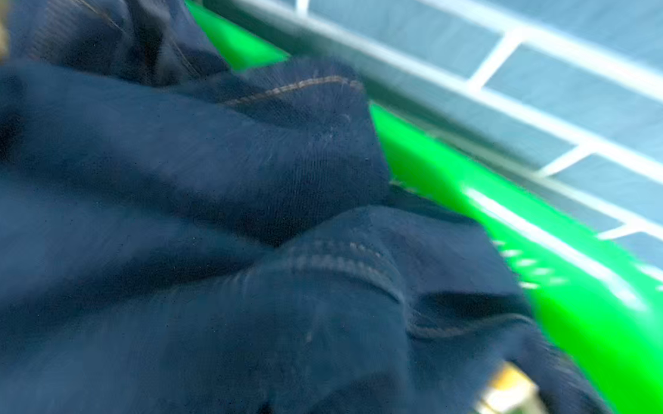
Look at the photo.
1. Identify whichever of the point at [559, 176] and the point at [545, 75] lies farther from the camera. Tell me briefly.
The point at [559, 176] is further away.
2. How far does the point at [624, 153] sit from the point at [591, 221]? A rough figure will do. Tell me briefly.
I get 8 centimeters.
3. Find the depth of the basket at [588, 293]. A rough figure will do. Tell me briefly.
Depth: 21 centimeters.
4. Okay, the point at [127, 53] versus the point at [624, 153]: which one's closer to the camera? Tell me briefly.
The nearer one is the point at [127, 53].
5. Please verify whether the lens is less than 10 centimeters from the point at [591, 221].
Nope
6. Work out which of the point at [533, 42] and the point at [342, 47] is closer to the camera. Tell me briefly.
The point at [533, 42], it seems.
